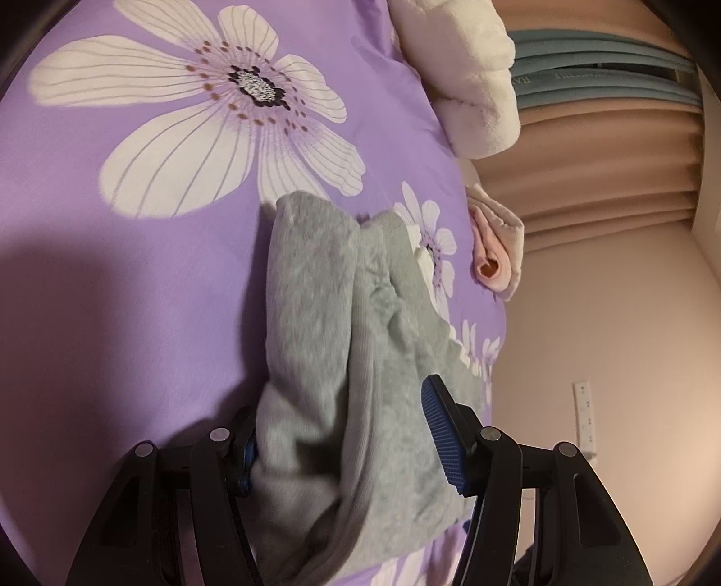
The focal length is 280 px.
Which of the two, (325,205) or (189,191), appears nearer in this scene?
(189,191)

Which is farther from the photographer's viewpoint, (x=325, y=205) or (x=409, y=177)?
(x=409, y=177)

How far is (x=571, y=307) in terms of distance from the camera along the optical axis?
1.19m

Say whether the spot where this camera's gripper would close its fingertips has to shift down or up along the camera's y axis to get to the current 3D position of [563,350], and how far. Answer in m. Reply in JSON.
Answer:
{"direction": "down", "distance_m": 0.168}

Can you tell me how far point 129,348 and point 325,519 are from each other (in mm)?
90

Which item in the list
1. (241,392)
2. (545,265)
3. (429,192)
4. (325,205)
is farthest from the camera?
(545,265)

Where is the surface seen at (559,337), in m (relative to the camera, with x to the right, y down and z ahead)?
(1.019, 0.145, 1.150)

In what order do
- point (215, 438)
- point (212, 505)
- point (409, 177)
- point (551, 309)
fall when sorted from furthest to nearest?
point (551, 309) > point (409, 177) > point (215, 438) > point (212, 505)

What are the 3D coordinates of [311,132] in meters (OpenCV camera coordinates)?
(-0.037, -0.134, 0.179)

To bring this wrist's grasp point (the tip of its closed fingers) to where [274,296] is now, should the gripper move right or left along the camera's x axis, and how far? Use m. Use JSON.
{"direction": "left", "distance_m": 0.032}

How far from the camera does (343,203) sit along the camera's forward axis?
0.20m

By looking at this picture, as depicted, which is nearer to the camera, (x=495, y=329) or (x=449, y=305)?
(x=449, y=305)

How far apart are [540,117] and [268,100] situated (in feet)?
4.36

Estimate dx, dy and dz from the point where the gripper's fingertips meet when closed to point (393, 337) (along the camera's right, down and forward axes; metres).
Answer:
(0.022, -0.017, 0.049)

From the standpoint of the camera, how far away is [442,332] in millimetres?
249

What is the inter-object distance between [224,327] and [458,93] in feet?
1.65

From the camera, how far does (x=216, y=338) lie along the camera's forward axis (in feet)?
0.30

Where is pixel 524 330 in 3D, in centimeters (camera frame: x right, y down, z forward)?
(87.3, 11.2, 128.5)

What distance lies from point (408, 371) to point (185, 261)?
0.474 feet

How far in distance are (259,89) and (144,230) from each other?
133 mm

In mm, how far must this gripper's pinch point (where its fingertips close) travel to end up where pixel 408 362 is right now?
61

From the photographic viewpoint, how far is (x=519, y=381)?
1.16 meters

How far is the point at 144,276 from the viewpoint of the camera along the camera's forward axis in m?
0.07

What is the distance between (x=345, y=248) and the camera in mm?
124

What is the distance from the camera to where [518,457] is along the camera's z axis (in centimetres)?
6.2

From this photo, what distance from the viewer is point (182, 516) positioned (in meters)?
0.06

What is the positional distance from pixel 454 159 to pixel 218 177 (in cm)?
51.1
